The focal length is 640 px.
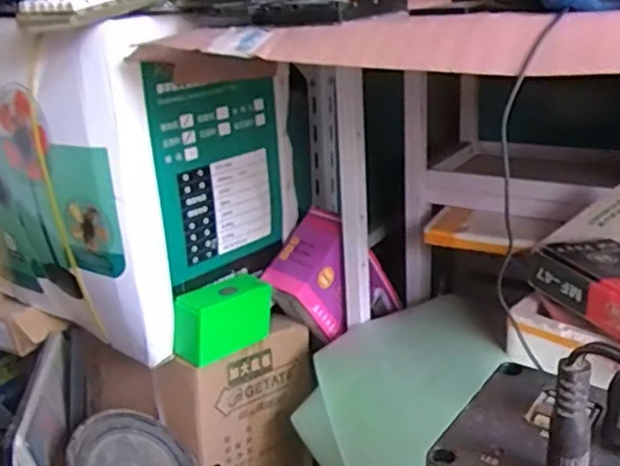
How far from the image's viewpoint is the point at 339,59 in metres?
0.636

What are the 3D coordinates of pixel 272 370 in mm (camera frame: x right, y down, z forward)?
(-66, 238, 1099)

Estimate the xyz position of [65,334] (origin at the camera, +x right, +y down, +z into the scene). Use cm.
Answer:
(-46.0, 19.0, 118.7)

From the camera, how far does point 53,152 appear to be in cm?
87.5

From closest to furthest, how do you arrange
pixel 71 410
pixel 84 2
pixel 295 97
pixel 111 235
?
pixel 84 2 < pixel 111 235 < pixel 71 410 < pixel 295 97

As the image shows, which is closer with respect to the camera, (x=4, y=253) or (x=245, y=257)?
(x=245, y=257)

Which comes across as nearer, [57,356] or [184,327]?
[184,327]

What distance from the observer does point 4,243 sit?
1.155m

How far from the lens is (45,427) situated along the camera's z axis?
94.4cm

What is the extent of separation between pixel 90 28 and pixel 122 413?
58.7 cm

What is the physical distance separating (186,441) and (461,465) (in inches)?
37.08

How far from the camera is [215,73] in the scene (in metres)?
0.927

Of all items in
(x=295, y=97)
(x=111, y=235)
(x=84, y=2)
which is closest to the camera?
(x=84, y=2)

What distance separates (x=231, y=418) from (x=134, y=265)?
0.310m

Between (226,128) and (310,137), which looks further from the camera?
(310,137)

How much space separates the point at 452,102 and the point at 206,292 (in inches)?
25.49

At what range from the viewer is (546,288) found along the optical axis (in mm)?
880

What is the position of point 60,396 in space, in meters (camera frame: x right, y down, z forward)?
(-0.398, 0.260, 1.002)

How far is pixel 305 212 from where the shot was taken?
1.172 meters

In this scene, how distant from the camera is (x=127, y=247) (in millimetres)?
908

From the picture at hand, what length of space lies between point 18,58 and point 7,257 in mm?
441

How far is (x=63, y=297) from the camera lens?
113.2 centimetres

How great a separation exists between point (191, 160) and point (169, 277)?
176mm
